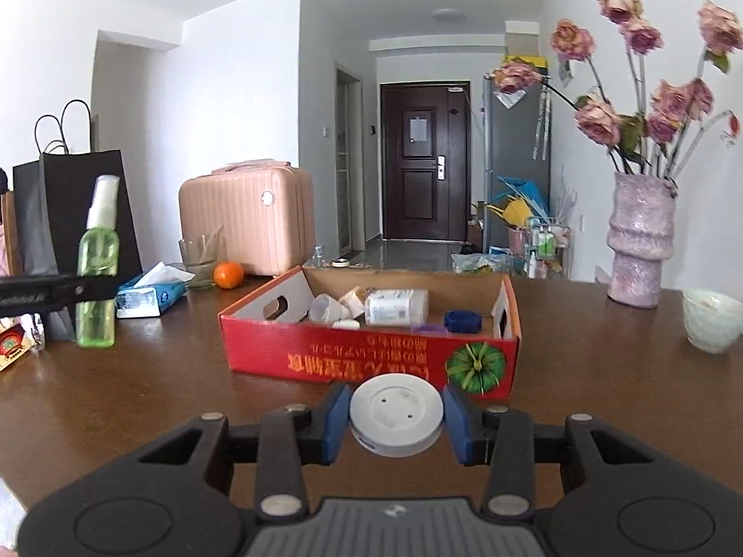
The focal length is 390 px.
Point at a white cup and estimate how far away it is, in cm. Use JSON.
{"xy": [327, 310], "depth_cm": 52.4}
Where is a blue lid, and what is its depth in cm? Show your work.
Position in the image: (461, 321)
Edge pixels: (443, 321), (482, 321)
Size in pixels = 482 − 443 = 39 px
True size ≈ 5.1 cm
Depth = focal length × true size / size in pixels = 390 × 5.1 / 39 = 51.0 cm
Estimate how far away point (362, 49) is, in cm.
392.0
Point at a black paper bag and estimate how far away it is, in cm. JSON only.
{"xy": [74, 212], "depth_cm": 47.8}
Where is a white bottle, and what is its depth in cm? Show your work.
Position in the image: (396, 306)
Edge pixels: (365, 308), (427, 308)
Size in pixels = 427 − 365 = 62 px
True size ≈ 8.5 cm
Depth = focal length × true size / size in pixels = 390 × 8.5 / 62 = 53.5 cm
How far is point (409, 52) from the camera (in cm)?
425.1
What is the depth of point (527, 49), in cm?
304.0
